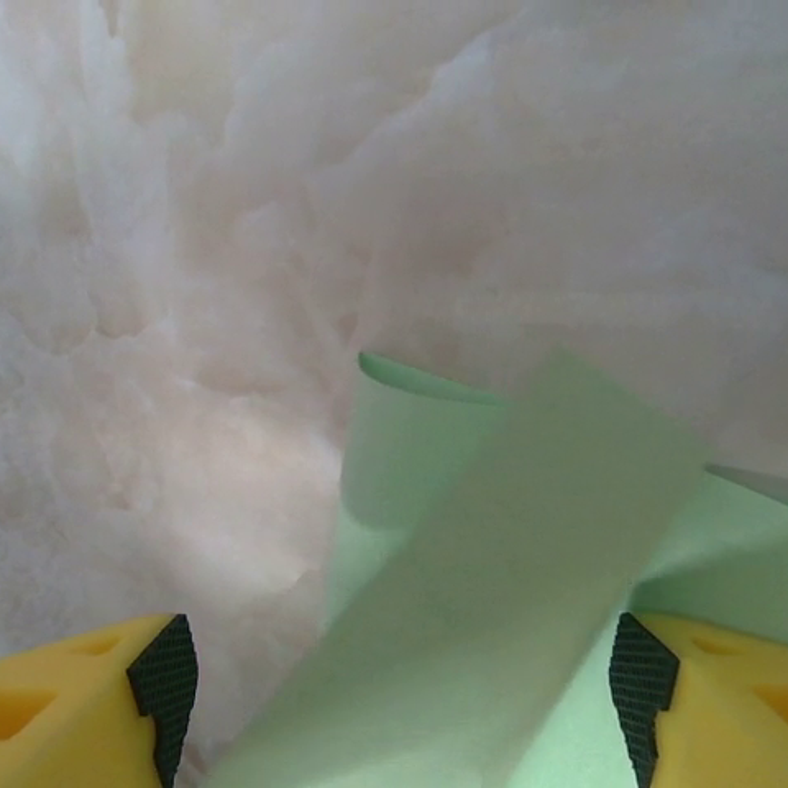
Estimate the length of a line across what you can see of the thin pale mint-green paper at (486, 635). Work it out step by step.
True size: about 3.6 cm
Edges: (385, 562), (562, 690)
Size in pixels = sqrt((562 - 385)^2 + (690 - 562)^2) = 218 px
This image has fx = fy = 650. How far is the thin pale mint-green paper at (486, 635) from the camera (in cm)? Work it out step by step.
Distance from the camera = focal length * true size / size in pixels = 650 * 3.6 / 218 = 10.7 cm
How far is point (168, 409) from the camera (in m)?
0.144
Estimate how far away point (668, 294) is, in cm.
8.1
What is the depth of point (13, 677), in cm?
7.2
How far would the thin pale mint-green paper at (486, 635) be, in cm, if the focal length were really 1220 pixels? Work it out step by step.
Distance from the camera = focal length * true size / size in pixels = 1220 * 3.6 / 218 = 20.1 cm
